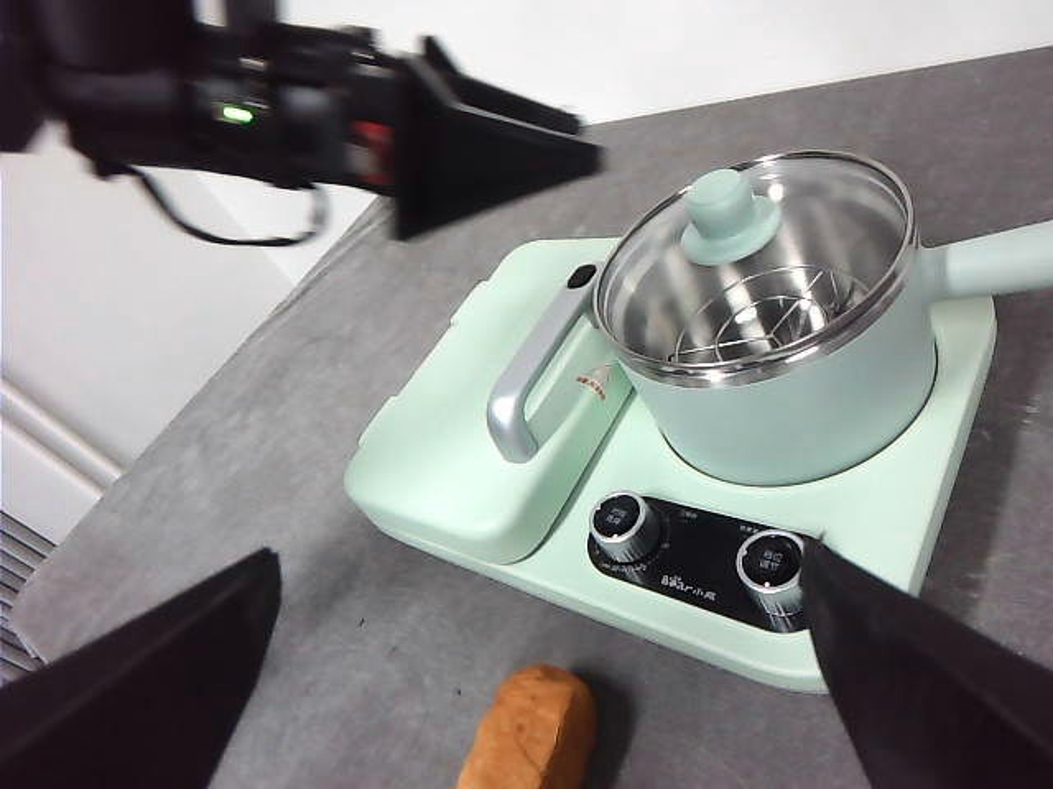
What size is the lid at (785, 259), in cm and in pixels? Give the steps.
True span: about 15.3 cm
Opposite edges: (599, 321), (912, 217)
Span in pixels = sqrt((912 - 599)^2 + (321 - 217)^2) = 330 px
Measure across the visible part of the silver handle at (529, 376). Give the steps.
True span: about 11.4 cm
Opposite edges: (502, 455), (561, 287)
Span in pixels = sqrt((561 - 502)^2 + (455 - 287)^2) = 178 px
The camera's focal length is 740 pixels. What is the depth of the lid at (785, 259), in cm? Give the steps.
Distance = focal length * true span / span in pixels = 740 * 15.3 / 330 = 34.3 cm
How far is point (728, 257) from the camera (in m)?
0.35
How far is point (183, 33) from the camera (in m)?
0.28
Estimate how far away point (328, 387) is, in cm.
79.5
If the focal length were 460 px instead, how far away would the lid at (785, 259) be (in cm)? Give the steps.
Distance = focal length * true span / span in pixels = 460 * 15.3 / 330 = 21.3 cm
